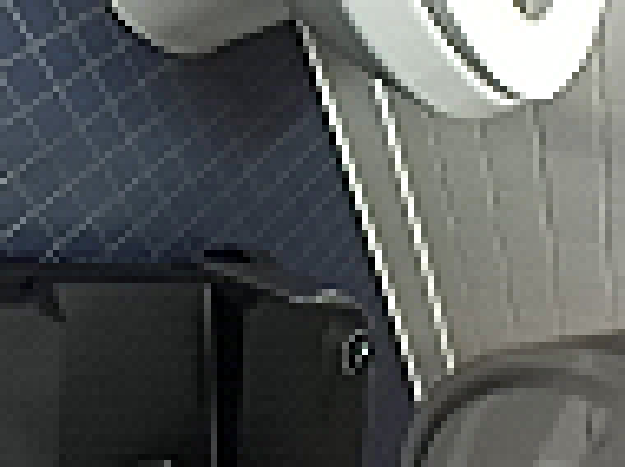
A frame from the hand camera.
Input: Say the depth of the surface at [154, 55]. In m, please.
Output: 0.770 m
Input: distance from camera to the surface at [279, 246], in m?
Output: 1.006 m
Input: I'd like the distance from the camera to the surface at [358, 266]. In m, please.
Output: 1.201 m
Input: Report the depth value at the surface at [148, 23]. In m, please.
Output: 0.715 m
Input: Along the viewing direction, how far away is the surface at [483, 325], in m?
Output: 1.177 m
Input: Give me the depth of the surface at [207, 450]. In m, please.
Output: 0.567 m
